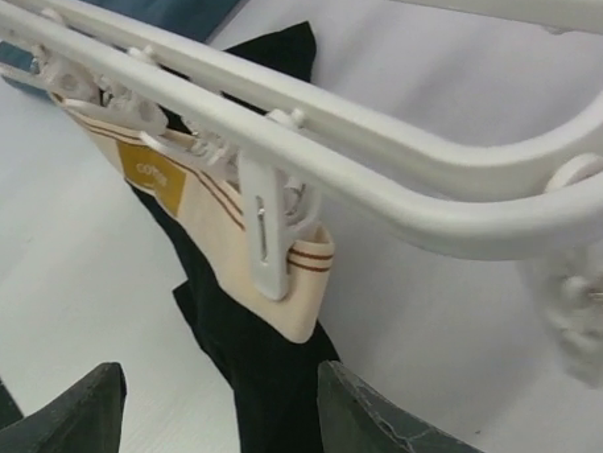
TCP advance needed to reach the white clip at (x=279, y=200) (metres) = 0.035
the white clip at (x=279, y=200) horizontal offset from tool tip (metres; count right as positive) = +0.016
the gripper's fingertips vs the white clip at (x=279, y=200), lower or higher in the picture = lower
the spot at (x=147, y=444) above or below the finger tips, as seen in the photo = below
